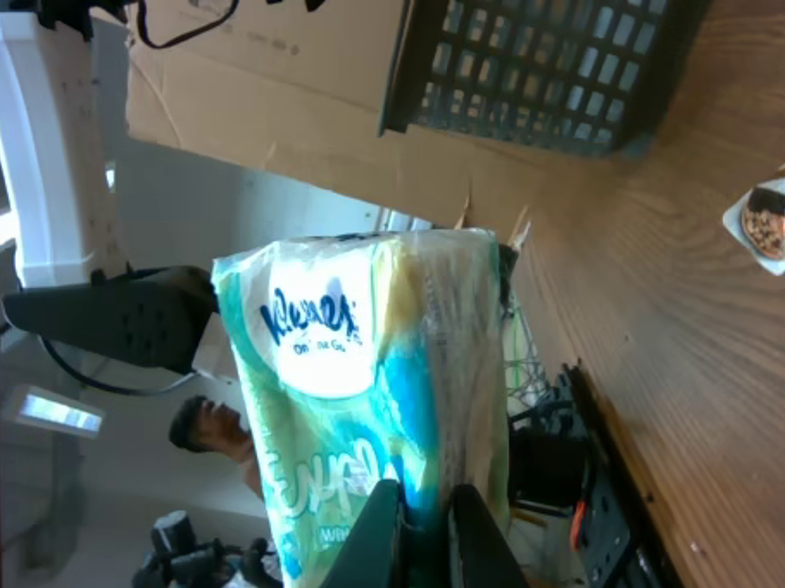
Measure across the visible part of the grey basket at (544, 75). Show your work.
Real size: about 28.5 cm
Edge pixels: (390, 77), (675, 77)
Size in the image = 675 - 390 = 285 px
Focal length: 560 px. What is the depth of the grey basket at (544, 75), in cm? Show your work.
Depth = focal length * real size / size in the image = 560 * 28.5 / 285 = 56.0 cm
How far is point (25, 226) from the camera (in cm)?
39.1
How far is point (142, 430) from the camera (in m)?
4.378
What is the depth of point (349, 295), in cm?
9.7
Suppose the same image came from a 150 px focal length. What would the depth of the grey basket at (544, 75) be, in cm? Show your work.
Depth = focal length * real size / size in the image = 150 * 28.5 / 285 = 15.0 cm
